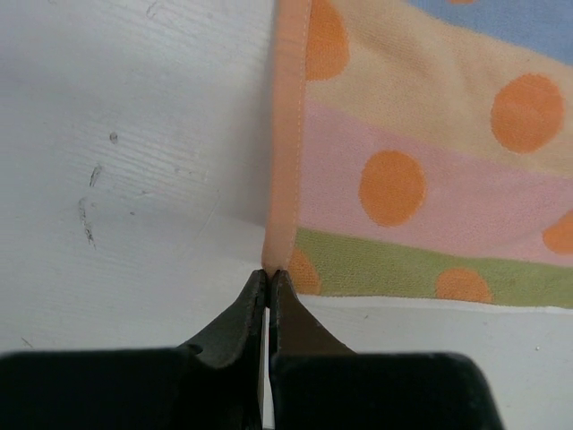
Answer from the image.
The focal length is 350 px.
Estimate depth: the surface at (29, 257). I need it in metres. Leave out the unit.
0.186
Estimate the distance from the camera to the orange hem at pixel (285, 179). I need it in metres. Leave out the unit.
0.194
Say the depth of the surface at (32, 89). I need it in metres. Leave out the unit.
0.159
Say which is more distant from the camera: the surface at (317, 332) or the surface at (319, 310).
surface at (319, 310)
